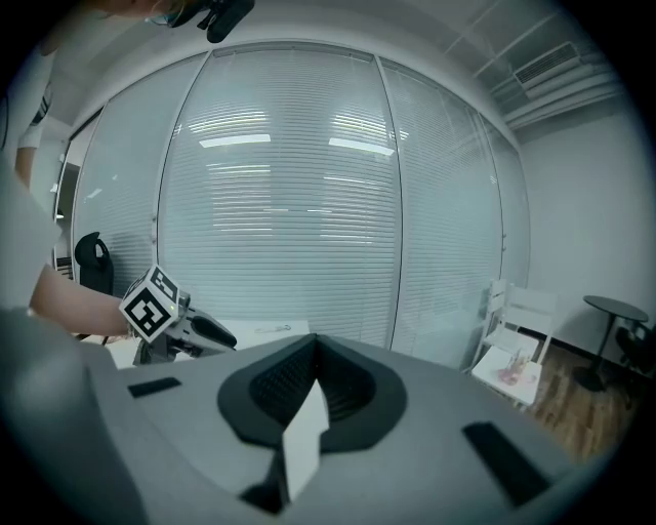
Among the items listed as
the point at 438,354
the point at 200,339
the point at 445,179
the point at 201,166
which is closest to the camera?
the point at 200,339

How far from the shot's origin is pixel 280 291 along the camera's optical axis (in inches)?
23.53

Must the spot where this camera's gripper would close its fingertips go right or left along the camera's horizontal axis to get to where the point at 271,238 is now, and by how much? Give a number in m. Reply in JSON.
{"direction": "left", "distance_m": 0.199}

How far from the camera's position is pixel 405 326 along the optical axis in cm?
69.5

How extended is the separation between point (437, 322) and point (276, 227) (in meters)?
0.99

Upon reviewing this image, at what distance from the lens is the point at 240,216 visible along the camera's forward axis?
0.55 m

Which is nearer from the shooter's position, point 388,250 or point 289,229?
point 289,229

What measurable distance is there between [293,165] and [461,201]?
0.96 metres

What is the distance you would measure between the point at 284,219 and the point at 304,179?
182 mm

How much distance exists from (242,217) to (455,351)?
1527 millimetres

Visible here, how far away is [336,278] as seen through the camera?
0.63 meters

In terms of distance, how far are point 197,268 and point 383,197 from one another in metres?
0.85

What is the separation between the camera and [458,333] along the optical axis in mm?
806

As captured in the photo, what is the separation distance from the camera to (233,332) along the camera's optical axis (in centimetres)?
45.1

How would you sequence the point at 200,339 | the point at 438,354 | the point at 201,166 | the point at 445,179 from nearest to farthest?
the point at 200,339, the point at 201,166, the point at 445,179, the point at 438,354

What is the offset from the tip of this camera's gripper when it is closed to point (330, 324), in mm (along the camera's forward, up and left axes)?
(539, -223, -33)

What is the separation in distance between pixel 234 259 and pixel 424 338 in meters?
1.05

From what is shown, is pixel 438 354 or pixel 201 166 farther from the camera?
pixel 438 354

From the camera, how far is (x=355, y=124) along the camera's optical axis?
0.58 m

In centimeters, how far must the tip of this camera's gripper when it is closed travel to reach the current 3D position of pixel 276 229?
53.1

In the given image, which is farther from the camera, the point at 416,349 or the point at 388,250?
the point at 416,349

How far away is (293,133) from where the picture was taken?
0.54 m

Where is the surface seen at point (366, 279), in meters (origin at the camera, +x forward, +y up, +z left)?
(0.657, -0.079, -0.182)

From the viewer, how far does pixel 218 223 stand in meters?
0.53

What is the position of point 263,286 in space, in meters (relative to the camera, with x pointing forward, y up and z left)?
(0.585, -0.100, 0.240)

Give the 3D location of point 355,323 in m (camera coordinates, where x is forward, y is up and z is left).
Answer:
(0.667, -0.282, -0.138)

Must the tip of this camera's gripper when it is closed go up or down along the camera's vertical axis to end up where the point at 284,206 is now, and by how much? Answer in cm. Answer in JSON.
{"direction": "up", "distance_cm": 26.5}
